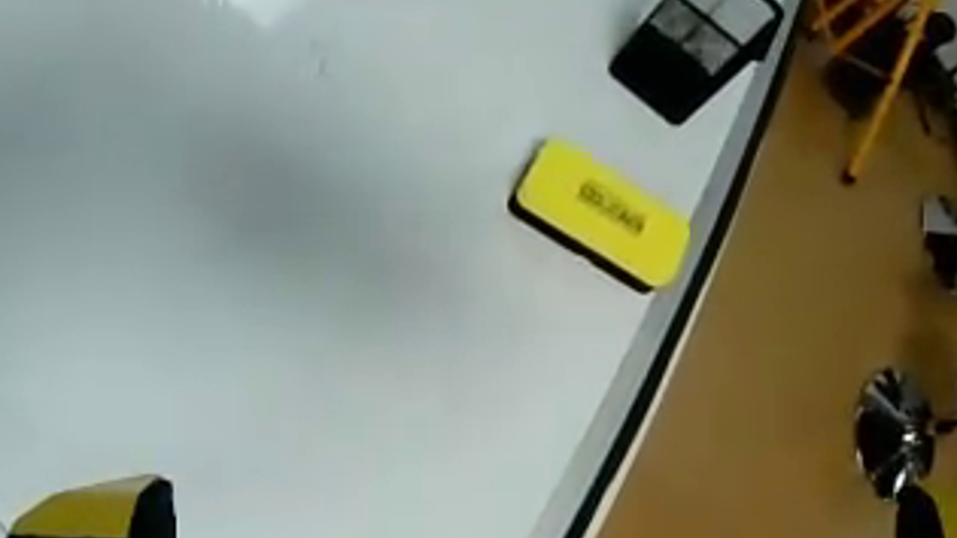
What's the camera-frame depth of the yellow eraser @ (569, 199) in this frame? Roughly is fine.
Estimated at 38 cm.
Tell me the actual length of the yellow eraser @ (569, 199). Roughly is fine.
I'd put the yellow eraser @ (569, 199) at 11 cm.
